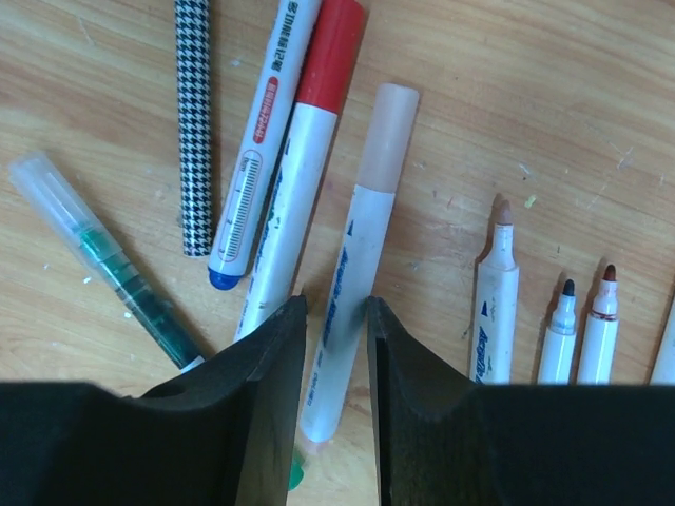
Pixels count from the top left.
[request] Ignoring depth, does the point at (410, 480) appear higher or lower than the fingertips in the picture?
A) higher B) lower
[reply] B
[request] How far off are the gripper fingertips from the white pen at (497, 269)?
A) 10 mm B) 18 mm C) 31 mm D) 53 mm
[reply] D
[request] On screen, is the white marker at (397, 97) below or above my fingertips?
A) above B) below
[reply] A
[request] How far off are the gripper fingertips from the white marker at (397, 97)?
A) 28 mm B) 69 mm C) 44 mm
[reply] B
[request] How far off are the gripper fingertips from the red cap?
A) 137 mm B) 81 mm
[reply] B
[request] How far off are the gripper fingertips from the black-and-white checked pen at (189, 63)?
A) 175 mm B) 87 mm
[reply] B
